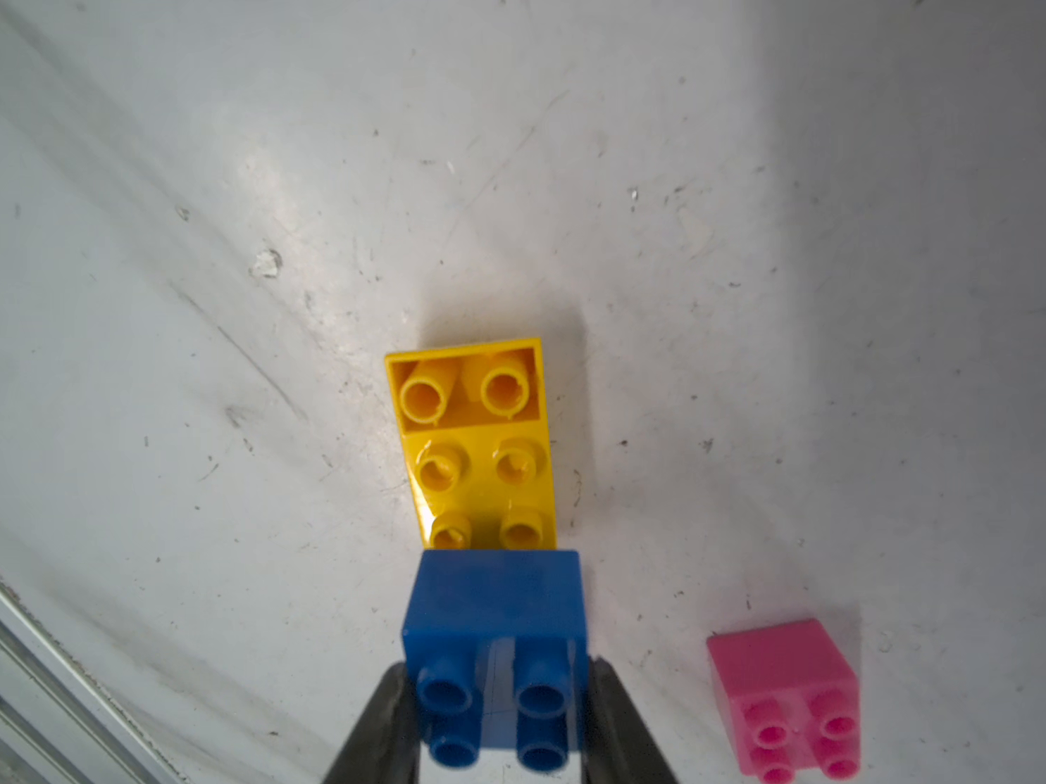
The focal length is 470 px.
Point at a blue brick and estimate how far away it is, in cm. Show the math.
Pixel: (494, 626)
Endpoints: (406, 660), (587, 660)
Size in pixels = 587 - 406 = 181 px
Real size ≈ 3.2 cm
Distance from the camera = focal length * real size / size in pixels = 470 * 3.2 / 181 = 8.3 cm
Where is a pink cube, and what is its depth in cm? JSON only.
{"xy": [785, 681], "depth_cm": 12.5}
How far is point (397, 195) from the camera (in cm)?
9.9
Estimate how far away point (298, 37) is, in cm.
9.0
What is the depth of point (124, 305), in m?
0.11
